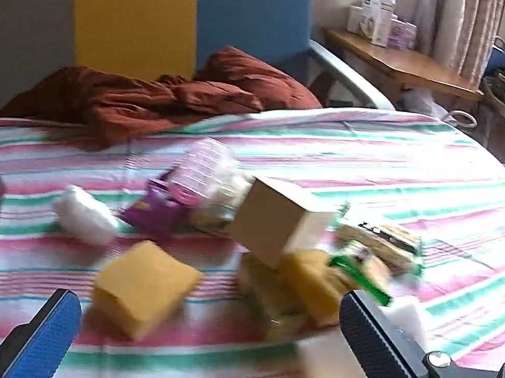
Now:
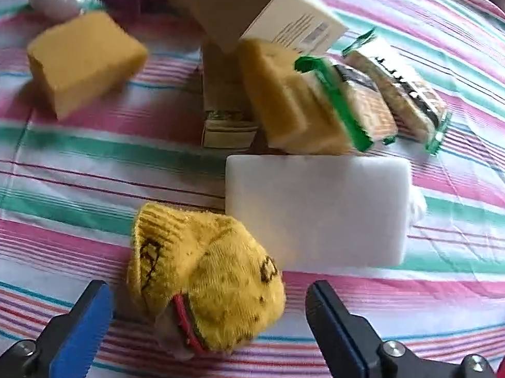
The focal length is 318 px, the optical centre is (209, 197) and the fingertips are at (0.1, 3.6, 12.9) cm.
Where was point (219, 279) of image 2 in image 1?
out of view
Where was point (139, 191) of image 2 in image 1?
out of view
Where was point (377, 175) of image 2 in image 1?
[401, 317]
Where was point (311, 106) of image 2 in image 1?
[341, 288]
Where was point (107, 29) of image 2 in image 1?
[162, 258]
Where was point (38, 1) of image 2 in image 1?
[74, 227]
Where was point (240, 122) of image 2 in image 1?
[294, 315]
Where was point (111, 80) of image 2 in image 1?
[177, 302]
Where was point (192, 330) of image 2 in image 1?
out of view
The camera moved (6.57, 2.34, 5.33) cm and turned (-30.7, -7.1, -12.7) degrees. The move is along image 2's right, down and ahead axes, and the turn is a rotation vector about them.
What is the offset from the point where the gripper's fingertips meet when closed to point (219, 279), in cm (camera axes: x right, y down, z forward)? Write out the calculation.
In image 1: out of view, so can't triangulate
Estimated depth ≈ 12.0 cm
Right of the camera = (x - centre x) · depth / focal length = (219 - 209) · 12.0 / 318 = 0.4 cm
Down from the camera = (y - centre y) · depth / focal length = (279 - 197) · 12.0 / 318 = 3.1 cm
Offset = (right, down, depth) - fingertips = (0.4, 3.1, 12.0) - (0.1, 3.6, 12.9) = (0.3, -0.5, -0.9) cm
Is that point where the fingertips would close? yes
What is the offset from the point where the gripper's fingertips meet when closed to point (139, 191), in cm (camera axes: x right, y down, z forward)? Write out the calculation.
In image 1: out of view, so can't triangulate
Estimated depth ≈ 18.2 cm
Right of the camera = (x - centre x) · depth / focal length = (139 - 209) · 18.2 / 318 = -4.0 cm
Down from the camera = (y - centre y) · depth / focal length = (191 - 197) · 18.2 / 318 = -0.3 cm
Offset = (right, down, depth) - fingertips = (-4.0, -0.3, 18.2) - (0.1, 3.6, 12.9) = (-4.1, -3.9, 5.3) cm
Is that point where the fingertips would close? no
